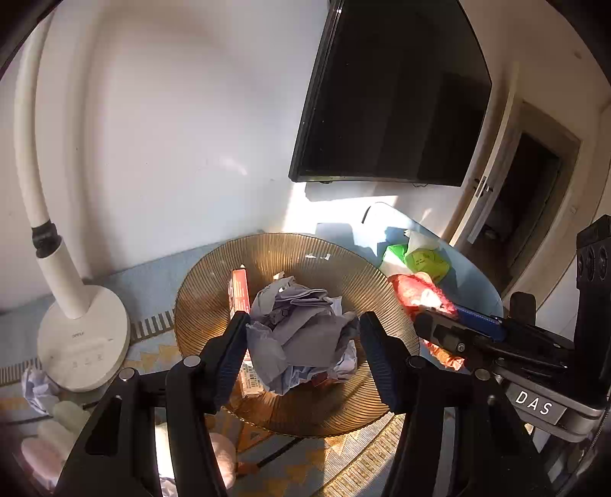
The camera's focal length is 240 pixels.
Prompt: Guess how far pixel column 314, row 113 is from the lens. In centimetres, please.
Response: 23.3 cm

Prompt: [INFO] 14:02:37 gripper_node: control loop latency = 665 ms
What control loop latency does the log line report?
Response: The log line reports a control loop latency of 665 ms.

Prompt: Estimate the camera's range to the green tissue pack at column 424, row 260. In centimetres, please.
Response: 39.3 cm

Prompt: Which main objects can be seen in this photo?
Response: Bowl, crumpled paper, lamp, screen, packets, doorway, gripper

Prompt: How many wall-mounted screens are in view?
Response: Just one

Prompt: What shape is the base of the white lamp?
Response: The base of the white lamp is a flat, round disc.

